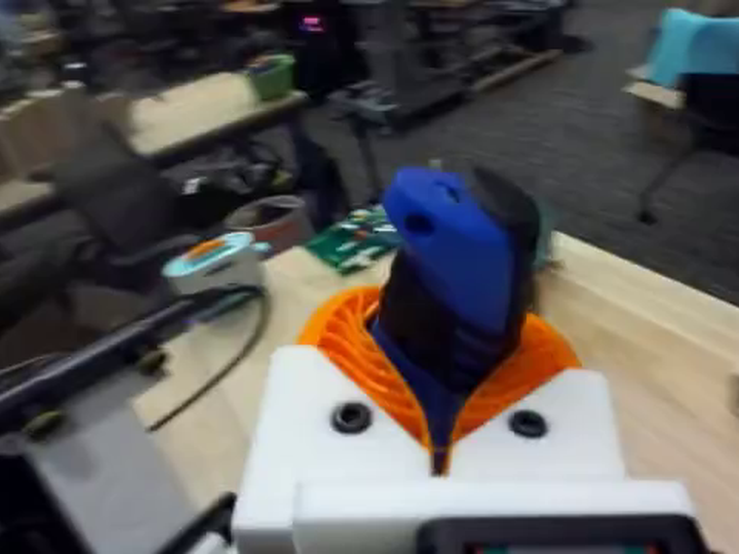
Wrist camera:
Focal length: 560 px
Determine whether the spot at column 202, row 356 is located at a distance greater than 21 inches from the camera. Yes.
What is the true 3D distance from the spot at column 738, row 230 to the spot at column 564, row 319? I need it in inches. About 77.6 inches.
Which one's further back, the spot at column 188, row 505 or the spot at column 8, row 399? The spot at column 188, row 505.
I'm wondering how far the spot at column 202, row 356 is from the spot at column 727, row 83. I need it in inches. About 71.9 inches.
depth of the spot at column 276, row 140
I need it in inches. About 164.1 inches.
